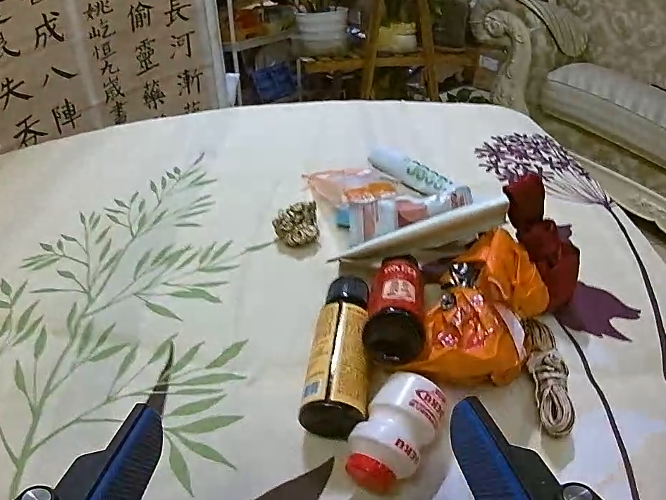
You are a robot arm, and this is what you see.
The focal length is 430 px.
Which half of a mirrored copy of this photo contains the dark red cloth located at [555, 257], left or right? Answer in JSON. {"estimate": "left"}
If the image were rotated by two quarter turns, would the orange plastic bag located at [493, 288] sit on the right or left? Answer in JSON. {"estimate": "left"}
